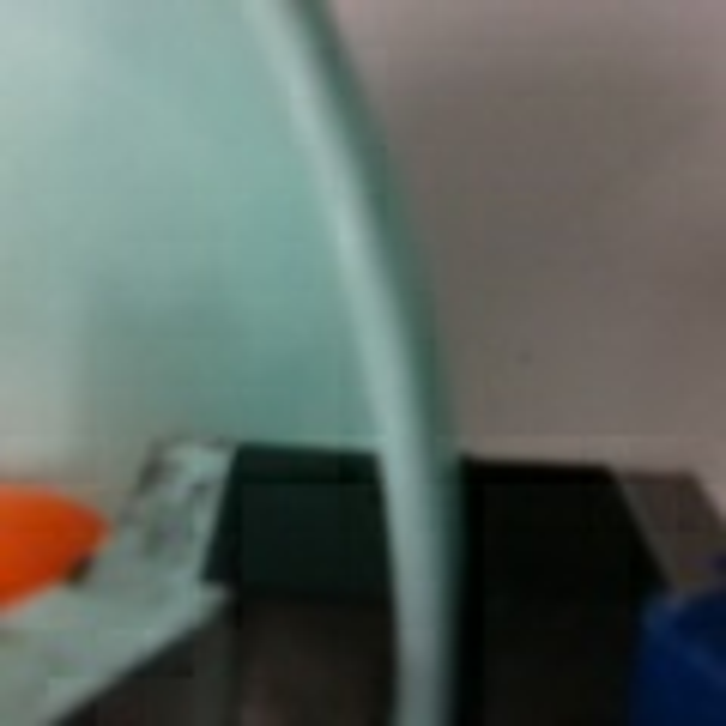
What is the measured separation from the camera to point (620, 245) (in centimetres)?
20.5

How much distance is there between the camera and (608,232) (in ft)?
0.675

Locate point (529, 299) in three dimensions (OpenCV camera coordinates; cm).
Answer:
(3.3, -2.2, 21.1)

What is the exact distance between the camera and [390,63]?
21.1cm

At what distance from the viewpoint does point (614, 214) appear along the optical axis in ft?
0.672

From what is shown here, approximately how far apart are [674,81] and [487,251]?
2.08 inches

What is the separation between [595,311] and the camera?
0.685 feet

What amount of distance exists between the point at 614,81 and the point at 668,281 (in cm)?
4.5

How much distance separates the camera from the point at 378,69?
0.698 ft

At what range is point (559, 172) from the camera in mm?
205

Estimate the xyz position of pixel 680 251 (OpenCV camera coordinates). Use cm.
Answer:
(6.5, -3.1, 20.3)

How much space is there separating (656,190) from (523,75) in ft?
0.127

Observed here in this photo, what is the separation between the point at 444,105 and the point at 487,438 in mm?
78

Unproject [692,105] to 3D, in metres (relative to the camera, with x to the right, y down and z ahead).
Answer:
(0.065, -0.062, 0.199)

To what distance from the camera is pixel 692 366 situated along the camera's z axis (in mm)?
207

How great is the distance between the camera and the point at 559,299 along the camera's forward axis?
0.210 meters

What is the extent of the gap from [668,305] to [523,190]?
4.1 centimetres

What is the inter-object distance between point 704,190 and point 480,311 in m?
0.055
